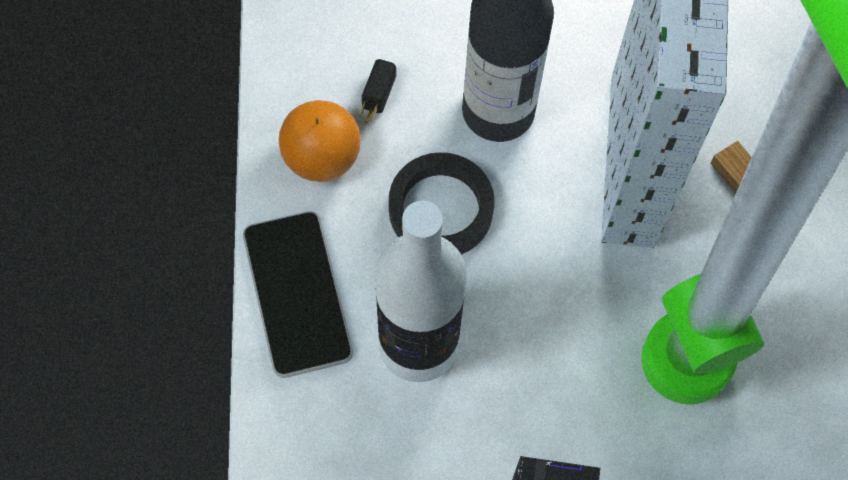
The camera depth at the box seen at (660, 111) is three feet.
In camera coordinates, the phone seen at (297, 294) has a depth of four feet.
Given the point at (707, 385) and the point at (816, 30), the farther one from the lens is the point at (707, 385).
